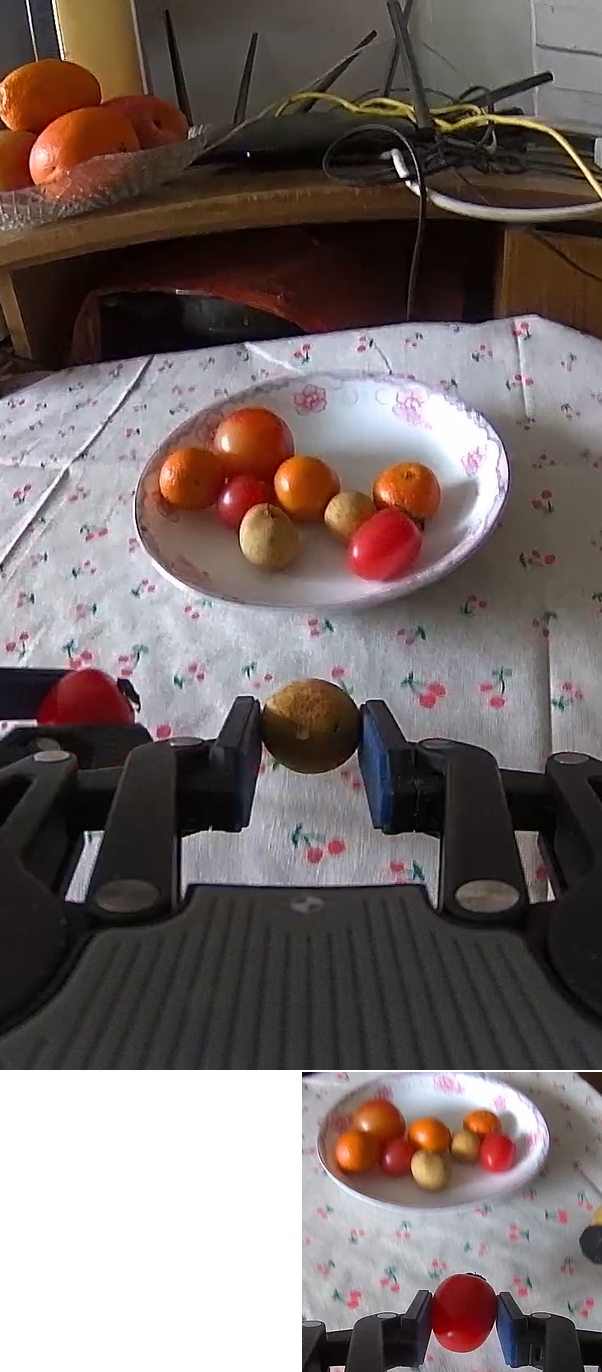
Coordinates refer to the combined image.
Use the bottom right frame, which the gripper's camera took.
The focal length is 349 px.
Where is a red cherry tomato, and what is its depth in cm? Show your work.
Position in the image: (464, 1312)
Endpoints: (462, 1353), (466, 1273)
Apparent span = √((466 - 462)² + (1353 - 1273)²) = 80 px
True span ≈ 3.4 cm
Distance = focal length · true span / apparent span = 349 · 3.4 / 80 = 14.8 cm
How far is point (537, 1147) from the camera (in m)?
0.259
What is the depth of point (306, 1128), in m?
0.303
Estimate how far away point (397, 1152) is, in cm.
24.2
